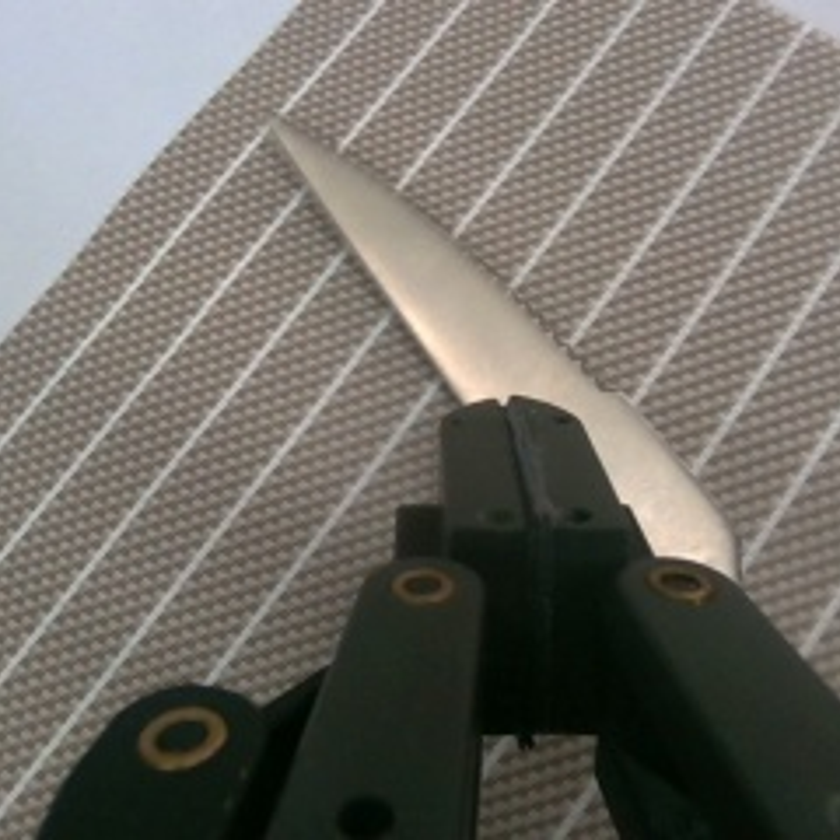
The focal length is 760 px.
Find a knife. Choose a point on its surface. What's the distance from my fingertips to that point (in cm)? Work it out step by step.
Where the fingertips would meet: pixel (492, 463), depth ≈ 11.2 cm
Knife: pixel (498, 358), depth ≈ 10.1 cm
Forward = object depth − fingertip depth = 10.1 − 11.2 = -1.1 cm
Right of the fingertips ≈ 0.0 cm
Down from the fingertips ≈ -1.5 cm
Total distance = √(forward² + right² + down²) = √((-1.1)² + 0.0² + (-1.5)²) = 1.9 cm
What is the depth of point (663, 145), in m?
0.123
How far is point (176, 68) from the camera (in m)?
0.135
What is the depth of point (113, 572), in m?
0.114
